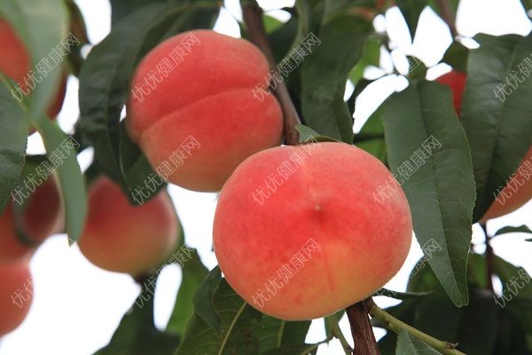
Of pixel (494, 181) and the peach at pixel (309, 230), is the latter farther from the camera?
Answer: No
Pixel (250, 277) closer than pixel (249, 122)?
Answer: Yes
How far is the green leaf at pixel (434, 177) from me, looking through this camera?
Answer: 51.9 cm
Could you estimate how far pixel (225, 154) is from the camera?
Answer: 56.0 cm
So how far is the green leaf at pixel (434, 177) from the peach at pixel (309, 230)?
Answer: 8.1 cm
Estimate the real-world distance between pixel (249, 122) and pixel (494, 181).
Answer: 11.8 cm
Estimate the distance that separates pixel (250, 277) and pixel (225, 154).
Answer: 10.1 cm
